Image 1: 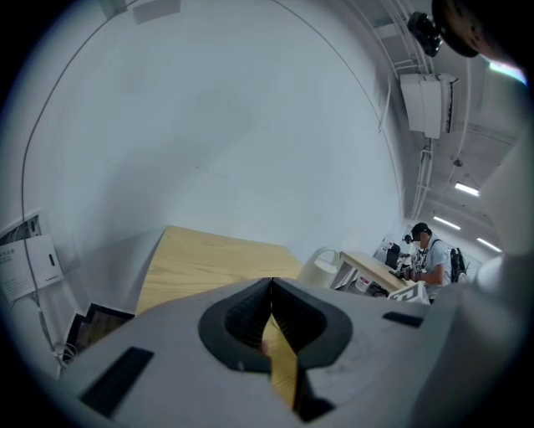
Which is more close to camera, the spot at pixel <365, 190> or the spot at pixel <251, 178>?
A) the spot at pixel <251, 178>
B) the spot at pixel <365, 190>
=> A) the spot at pixel <251, 178>
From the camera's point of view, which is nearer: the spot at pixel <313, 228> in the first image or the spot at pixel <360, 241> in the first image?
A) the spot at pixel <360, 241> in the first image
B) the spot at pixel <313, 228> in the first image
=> B) the spot at pixel <313, 228> in the first image
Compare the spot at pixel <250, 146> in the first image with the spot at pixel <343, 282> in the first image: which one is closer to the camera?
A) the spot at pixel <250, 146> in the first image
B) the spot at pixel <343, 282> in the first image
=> A) the spot at pixel <250, 146> in the first image
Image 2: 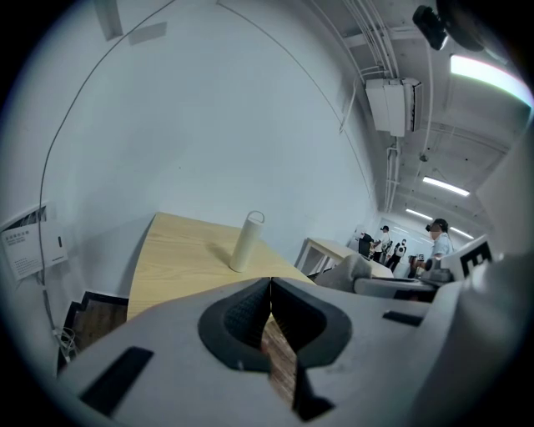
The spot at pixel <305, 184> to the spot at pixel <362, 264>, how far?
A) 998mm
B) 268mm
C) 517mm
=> A) 998mm
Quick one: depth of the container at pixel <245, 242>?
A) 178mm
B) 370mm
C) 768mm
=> B) 370mm
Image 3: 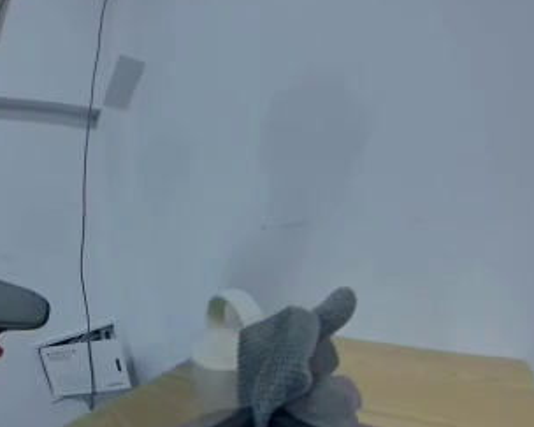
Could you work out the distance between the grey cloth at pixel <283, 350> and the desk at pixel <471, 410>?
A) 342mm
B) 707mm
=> A) 342mm
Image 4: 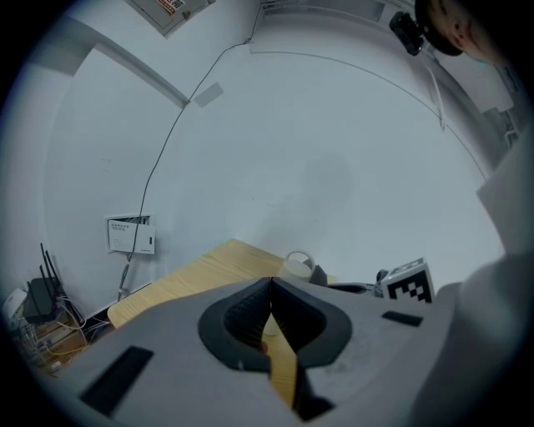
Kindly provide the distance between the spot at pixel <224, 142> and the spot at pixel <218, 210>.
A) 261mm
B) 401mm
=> B) 401mm
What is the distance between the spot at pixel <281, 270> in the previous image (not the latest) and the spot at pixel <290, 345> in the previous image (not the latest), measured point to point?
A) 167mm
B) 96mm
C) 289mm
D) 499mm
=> D) 499mm
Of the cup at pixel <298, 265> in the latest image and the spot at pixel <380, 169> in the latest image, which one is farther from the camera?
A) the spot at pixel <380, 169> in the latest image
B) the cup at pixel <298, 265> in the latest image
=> A) the spot at pixel <380, 169> in the latest image
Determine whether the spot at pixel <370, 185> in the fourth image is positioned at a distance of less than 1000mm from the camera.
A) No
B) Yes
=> B) Yes
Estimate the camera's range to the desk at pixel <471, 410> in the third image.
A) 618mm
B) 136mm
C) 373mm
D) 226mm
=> D) 226mm
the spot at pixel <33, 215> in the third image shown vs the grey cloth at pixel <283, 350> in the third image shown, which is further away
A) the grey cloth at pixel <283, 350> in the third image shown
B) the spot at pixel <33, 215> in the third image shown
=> B) the spot at pixel <33, 215> in the third image shown
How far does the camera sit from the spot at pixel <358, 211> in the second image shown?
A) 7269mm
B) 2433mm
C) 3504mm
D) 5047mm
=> B) 2433mm
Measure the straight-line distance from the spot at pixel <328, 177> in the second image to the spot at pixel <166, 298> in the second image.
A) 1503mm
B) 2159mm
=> A) 1503mm
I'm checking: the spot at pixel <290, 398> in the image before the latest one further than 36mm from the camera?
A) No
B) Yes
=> B) Yes
